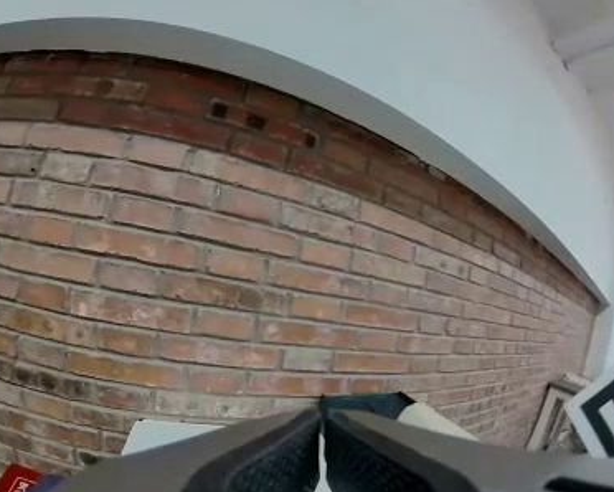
(1) How far is the spot at (x=184, y=400) beyond the spot at (x=292, y=477) as seen from the camera?
Solution: 0.346 metres.
(2) The spot at (x=184, y=400) and the spot at (x=292, y=477): distance?
Solution: 0.477 metres.
(3) the spot at (x=395, y=248) or the spot at (x=491, y=354) nearer to camera
Solution: The spot at (x=395, y=248).
(4) How far back from the lens is the spot at (x=538, y=425)?
Solution: 1.012 metres.
(5) Between the spot at (x=395, y=248) and the spot at (x=342, y=451), how far is it?
Solution: 0.569 metres.
(6) What's the camera's distance to the spot at (x=342, y=451)?
Solution: 0.080 metres.
(7) What's the depth of the spot at (x=499, y=263) in this frame?
Solution: 0.769 metres.
